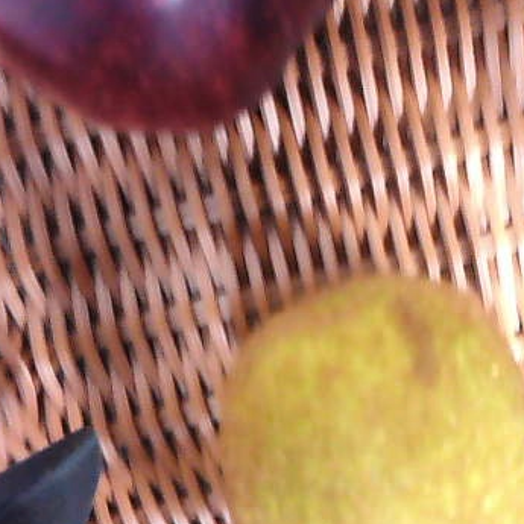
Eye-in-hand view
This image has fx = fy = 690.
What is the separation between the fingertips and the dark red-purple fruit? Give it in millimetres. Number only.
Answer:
79
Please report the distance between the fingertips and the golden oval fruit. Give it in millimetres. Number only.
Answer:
17
